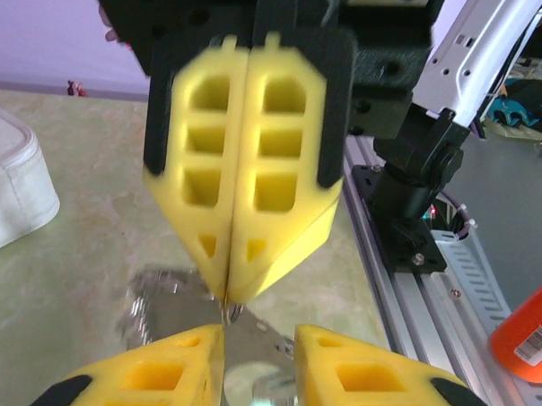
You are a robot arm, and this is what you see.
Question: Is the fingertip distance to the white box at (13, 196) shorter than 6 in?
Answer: no

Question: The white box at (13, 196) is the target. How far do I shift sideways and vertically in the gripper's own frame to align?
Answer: left 9.5 in / down 3.2 in

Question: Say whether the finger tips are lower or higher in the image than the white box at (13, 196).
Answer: lower

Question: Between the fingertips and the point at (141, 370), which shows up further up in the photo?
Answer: the fingertips

